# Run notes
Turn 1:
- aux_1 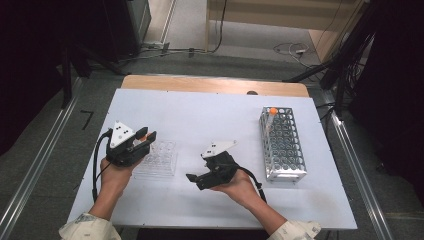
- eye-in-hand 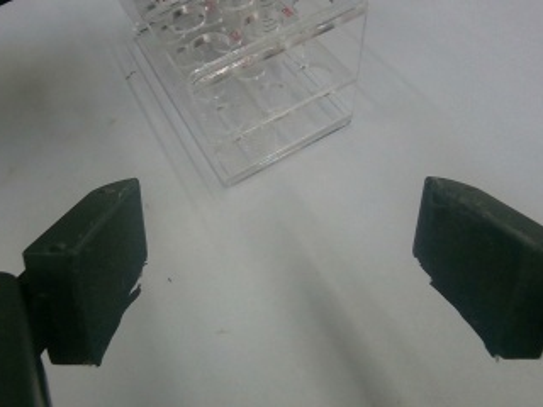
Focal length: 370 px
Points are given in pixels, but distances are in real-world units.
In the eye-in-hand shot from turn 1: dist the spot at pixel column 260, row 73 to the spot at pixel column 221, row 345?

13.3 centimeters

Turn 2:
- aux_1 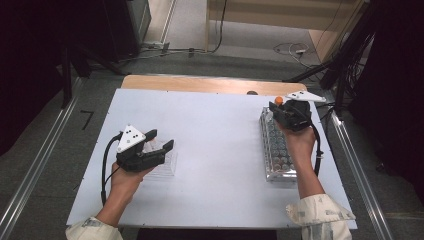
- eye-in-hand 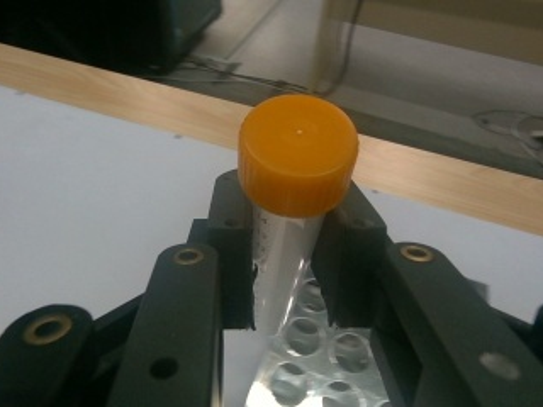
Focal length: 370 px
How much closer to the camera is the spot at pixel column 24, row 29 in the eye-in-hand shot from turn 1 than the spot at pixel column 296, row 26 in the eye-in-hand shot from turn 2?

179.6 centimeters

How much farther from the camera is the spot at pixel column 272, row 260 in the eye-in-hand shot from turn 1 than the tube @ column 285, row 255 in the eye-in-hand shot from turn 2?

8.4 centimeters

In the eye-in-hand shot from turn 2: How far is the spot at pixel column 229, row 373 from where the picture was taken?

23.1 centimeters

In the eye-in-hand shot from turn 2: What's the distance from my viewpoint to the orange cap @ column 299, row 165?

6.8 centimeters

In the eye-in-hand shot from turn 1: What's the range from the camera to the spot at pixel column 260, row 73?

19.0 centimeters

